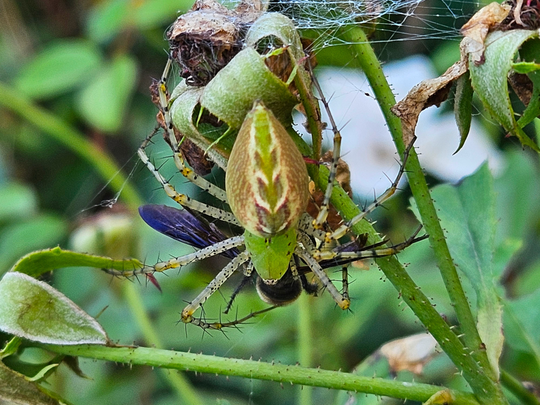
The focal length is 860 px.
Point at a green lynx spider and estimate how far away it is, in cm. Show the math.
Pixel: (270, 233)
Opposite edges: (145, 140), (346, 270)
Size in pixels = sqrt((346 - 145)**2 + (270 - 140)**2) = 239 px
Actual size ~ 2.4 cm
Distance from the camera = focal length * actual size / size in pixels = 860 * 2.4 / 239 = 8.6 cm
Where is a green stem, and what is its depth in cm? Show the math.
Pixel: (426, 212)
Opposite edges: (358, 28), (504, 401)
Size in pixels = sqrt((504 - 358)**2 + (401 - 28)**2) = 401 px
Actual size ~ 3.8 cm
Distance from the camera = focal length * actual size / size in pixels = 860 * 3.8 / 401 = 8.1 cm
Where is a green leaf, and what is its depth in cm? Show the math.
Pixel: (475, 248)
Opposite edges: (464, 180), (498, 372)
Size in pixels = sqrt((498 - 464)**2 + (372 - 180)**2) = 195 px
Actual size ~ 2.2 cm
Distance from the camera = focal length * actual size / size in pixels = 860 * 2.2 / 195 = 9.7 cm
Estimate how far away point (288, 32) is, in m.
0.074
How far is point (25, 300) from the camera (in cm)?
8.4
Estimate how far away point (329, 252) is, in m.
0.091
